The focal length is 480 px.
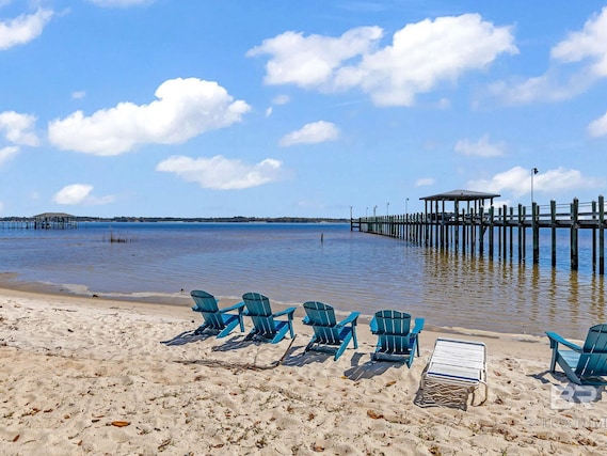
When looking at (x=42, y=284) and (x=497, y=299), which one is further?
(x=42, y=284)

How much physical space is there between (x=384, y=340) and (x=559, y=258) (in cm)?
2673

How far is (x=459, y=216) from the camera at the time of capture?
3117 centimetres

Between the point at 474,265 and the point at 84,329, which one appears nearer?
the point at 84,329

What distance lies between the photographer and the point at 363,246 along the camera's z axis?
41.5 metres

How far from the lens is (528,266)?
23.1 m

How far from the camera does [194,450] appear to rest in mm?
3741

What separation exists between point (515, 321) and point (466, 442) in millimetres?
7611

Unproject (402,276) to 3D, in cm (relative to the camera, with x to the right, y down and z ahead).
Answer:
(397, 192, 1906)

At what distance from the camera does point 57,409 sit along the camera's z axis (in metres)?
4.46

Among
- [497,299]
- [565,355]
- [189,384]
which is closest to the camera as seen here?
[189,384]

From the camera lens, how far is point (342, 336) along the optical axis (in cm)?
711

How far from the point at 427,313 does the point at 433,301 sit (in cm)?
165

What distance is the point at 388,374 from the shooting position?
596 cm

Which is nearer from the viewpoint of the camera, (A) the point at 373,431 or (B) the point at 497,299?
(A) the point at 373,431

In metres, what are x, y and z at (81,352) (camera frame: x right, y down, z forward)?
(-3.14, 1.77, 6.88)

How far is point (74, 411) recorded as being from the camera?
14.4 feet

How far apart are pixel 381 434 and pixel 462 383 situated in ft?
4.78

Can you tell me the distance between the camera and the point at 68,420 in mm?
4230

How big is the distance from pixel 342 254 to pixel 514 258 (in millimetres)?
10439

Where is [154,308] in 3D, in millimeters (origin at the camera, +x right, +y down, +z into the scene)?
(-3745, 2014, 12148)

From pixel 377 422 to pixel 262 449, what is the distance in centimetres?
106

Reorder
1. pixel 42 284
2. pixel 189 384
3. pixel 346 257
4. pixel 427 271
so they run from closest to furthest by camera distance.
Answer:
pixel 189 384
pixel 42 284
pixel 427 271
pixel 346 257
